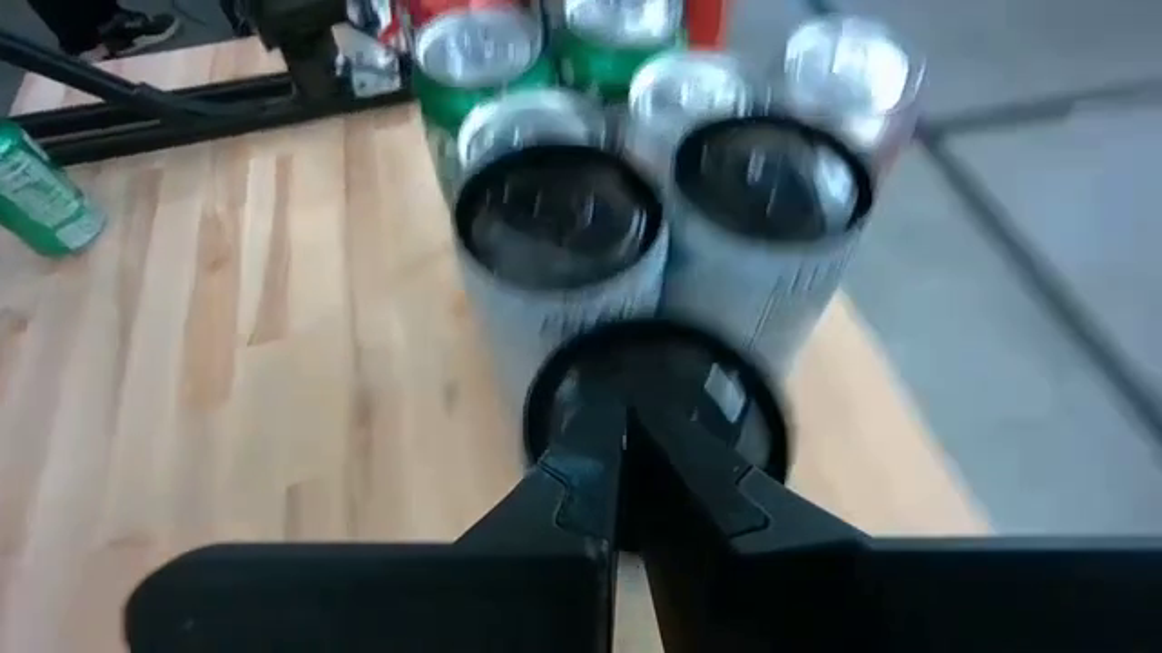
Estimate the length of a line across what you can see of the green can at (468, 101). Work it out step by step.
Actual size ≈ 6.0 cm
Endpoints: (422, 113), (556, 79)
Size in pixels = √((556 − 422)² + (113 − 79)²) = 138 px
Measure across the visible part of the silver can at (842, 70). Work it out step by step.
Actual size ≈ 6.4 cm
Endpoints: (795, 33), (914, 128)
Size in pixels = √((914 − 795)² + (128 − 33)²) = 152 px
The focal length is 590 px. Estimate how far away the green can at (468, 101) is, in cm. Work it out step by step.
Distance from the camera = focal length × actual size / size in pixels = 590 × 6.0 / 138 = 25.7 cm
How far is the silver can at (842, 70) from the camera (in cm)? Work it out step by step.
Distance from the camera = focal length × actual size / size in pixels = 590 × 6.4 / 152 = 24.8 cm
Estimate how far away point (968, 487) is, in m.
1.212
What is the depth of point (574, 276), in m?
0.141
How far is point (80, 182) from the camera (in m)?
0.599
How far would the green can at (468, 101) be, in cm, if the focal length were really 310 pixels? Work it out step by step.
Distance from the camera = focal length × actual size / size in pixels = 310 × 6.0 / 138 = 13.5 cm
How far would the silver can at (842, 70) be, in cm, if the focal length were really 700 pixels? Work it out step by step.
Distance from the camera = focal length × actual size / size in pixels = 700 × 6.4 / 152 = 29.5 cm
